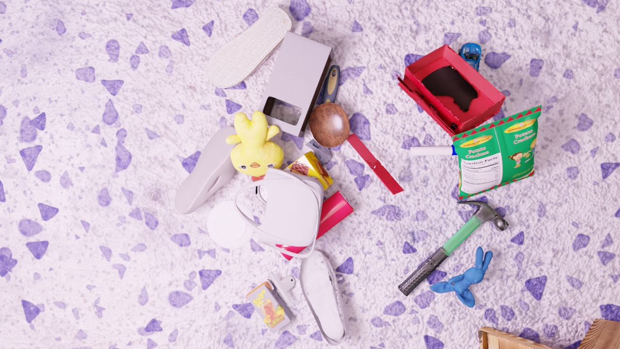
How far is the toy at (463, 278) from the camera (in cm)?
113.4
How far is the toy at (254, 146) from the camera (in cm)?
110.1
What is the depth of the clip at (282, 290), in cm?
121.1
